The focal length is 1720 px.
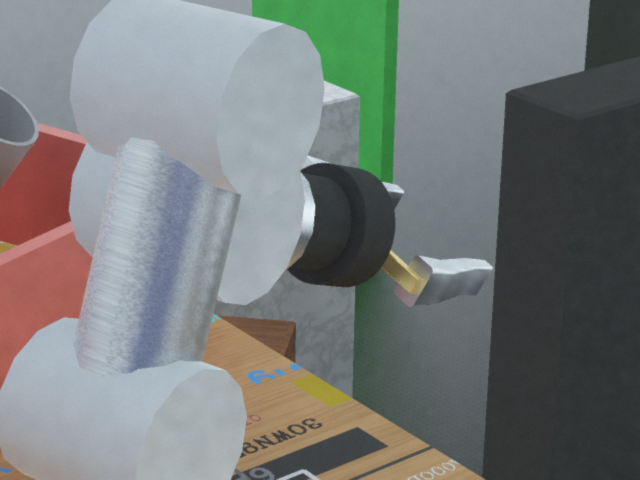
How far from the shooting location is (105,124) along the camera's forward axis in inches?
34.78

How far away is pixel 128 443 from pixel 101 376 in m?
0.04

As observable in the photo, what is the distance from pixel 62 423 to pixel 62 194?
0.43m

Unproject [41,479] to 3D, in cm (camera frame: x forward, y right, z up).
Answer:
(91.7, -14.9, -12.8)

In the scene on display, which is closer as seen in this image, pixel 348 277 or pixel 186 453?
pixel 186 453

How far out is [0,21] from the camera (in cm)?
521.6

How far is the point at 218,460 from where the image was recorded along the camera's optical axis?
0.91 meters

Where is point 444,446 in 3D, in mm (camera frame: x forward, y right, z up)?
(2935, 213, -353)

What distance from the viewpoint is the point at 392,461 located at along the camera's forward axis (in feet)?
3.55

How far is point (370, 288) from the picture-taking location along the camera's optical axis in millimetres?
3511

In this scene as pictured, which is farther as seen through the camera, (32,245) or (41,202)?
(41,202)

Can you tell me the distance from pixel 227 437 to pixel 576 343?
916 millimetres

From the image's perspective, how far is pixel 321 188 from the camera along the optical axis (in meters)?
1.02

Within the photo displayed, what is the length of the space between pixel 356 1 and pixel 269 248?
8.604 ft

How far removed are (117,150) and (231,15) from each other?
92 millimetres

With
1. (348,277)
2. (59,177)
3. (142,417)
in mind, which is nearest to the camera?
(142,417)

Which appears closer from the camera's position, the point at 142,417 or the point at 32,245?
the point at 142,417

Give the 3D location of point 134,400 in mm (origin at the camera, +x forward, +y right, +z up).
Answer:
(862, -93, -81)

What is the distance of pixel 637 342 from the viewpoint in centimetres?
183.8

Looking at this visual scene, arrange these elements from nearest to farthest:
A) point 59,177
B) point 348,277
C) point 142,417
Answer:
point 142,417 < point 348,277 < point 59,177

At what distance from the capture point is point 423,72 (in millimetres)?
4822

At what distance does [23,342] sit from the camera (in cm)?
109.1

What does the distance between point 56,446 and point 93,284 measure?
0.280 ft
